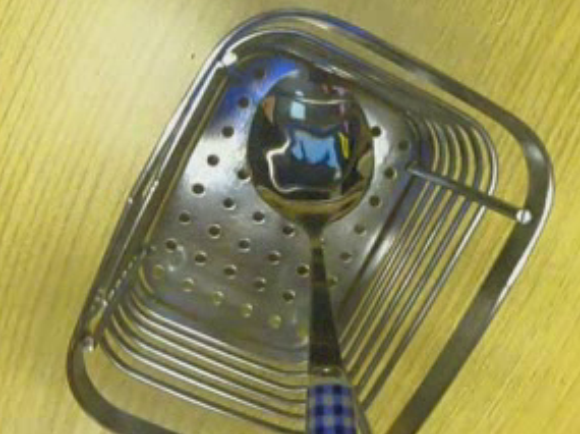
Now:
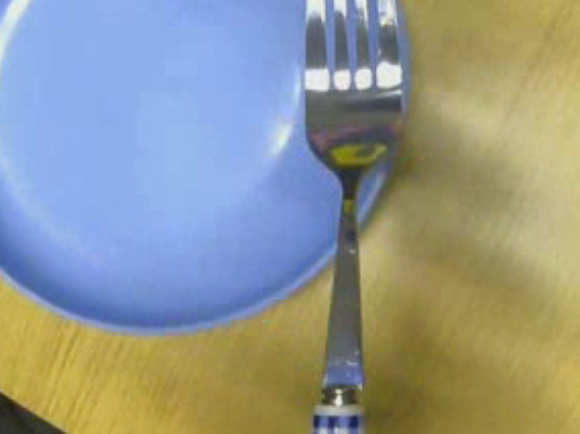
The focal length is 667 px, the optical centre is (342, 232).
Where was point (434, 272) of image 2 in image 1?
out of view
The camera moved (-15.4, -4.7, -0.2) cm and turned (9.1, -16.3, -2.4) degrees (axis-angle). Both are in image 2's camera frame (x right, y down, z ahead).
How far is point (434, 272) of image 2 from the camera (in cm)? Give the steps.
Same point in image 1: out of view, so can't triangulate
Depth by eye ≈ 25.4 cm
